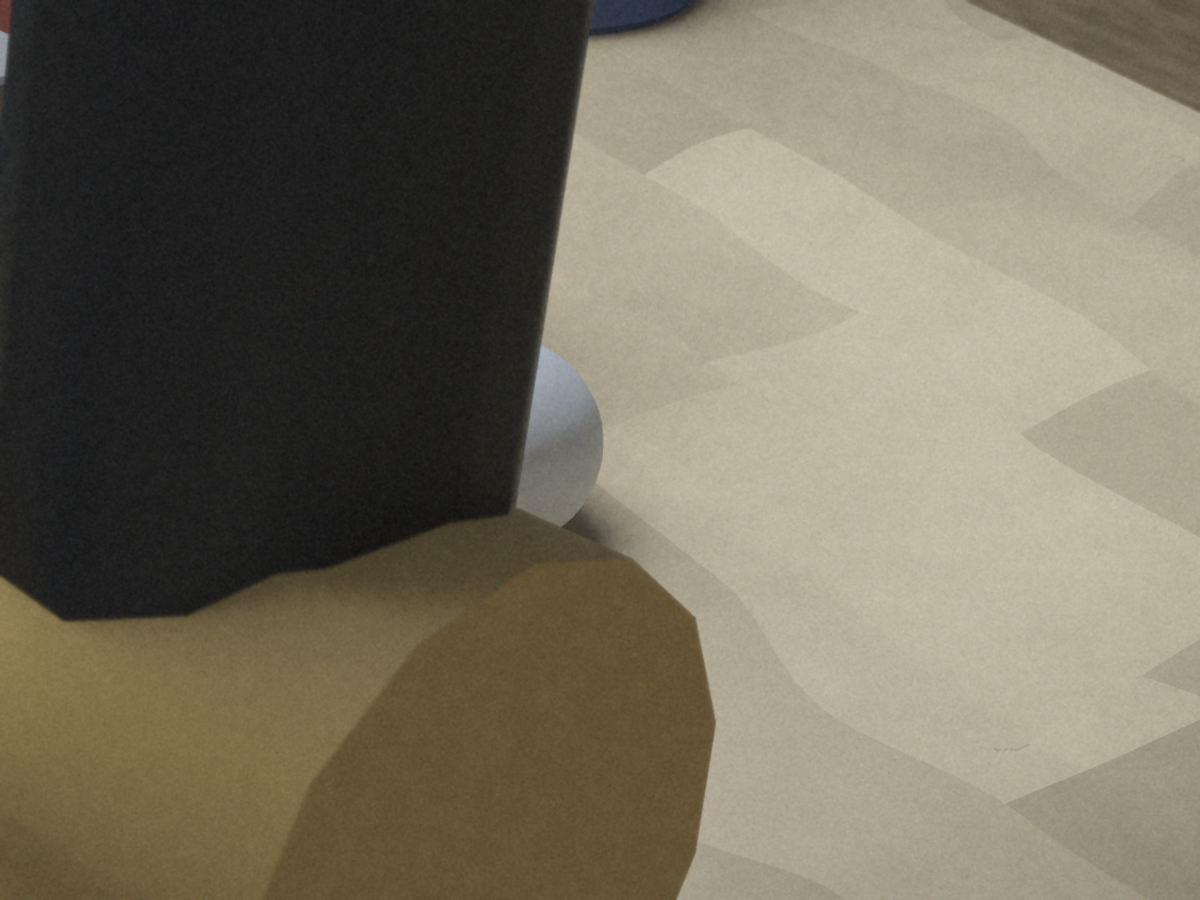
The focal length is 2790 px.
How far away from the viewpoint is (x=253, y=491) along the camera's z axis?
1.009 ft

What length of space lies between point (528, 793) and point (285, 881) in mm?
41

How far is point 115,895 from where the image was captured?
0.304 m

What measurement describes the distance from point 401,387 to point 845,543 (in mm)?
316

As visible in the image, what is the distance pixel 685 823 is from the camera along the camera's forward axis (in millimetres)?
359

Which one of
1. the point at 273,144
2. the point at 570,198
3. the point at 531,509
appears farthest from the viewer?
the point at 570,198

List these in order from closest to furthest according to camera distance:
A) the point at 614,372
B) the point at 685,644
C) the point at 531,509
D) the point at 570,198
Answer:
the point at 685,644
the point at 531,509
the point at 614,372
the point at 570,198

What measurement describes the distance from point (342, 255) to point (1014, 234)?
18.33 inches

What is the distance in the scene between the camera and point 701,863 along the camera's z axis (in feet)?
1.711

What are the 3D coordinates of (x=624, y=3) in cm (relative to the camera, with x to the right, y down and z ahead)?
(0.8, -13.7, 85.6)

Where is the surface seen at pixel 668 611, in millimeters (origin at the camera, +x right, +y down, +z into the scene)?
(8, 20, 338)

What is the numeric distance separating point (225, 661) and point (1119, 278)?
455 millimetres

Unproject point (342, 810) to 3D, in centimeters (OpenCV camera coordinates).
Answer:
(-2.8, 3.9, 29.9)

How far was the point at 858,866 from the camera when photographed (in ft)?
1.707

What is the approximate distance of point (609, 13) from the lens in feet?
2.808

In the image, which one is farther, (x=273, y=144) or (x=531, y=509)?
(x=531, y=509)

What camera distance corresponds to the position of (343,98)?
0.963 ft

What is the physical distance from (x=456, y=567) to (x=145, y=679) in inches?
1.44

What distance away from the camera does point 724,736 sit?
0.555m

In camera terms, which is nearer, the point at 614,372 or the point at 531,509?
the point at 531,509

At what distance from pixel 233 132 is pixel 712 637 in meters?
0.306

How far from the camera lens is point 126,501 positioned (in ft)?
1.017

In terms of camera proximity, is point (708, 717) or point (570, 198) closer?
point (708, 717)
